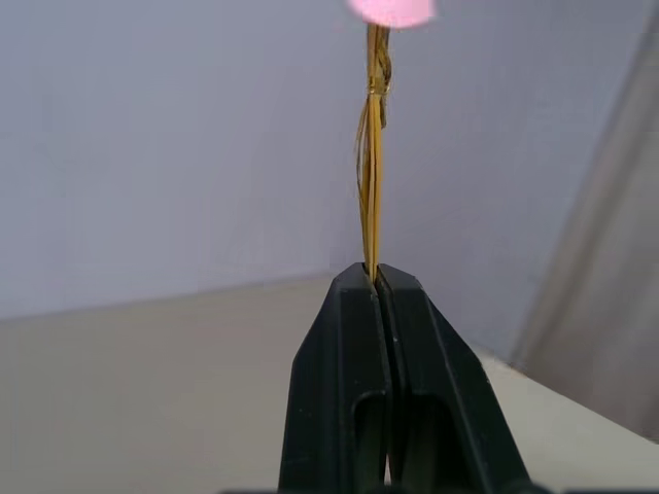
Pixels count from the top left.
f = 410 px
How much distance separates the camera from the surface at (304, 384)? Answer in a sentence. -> The range from the camera to the surface at (304, 384) is 63 mm.
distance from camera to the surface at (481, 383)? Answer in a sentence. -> From the look of it, the surface at (481, 383) is 63 mm from the camera.
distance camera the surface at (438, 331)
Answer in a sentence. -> The range from the camera to the surface at (438, 331) is 69 mm.
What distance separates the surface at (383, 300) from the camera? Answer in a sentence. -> The depth of the surface at (383, 300) is 77 mm.
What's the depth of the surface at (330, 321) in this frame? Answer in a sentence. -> In this image, the depth of the surface at (330, 321) is roughly 73 mm.
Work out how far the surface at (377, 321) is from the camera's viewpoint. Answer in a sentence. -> The photo places the surface at (377, 321) at a depth of 71 mm.
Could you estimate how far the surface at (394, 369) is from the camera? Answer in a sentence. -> The camera depth at the surface at (394, 369) is 64 mm.
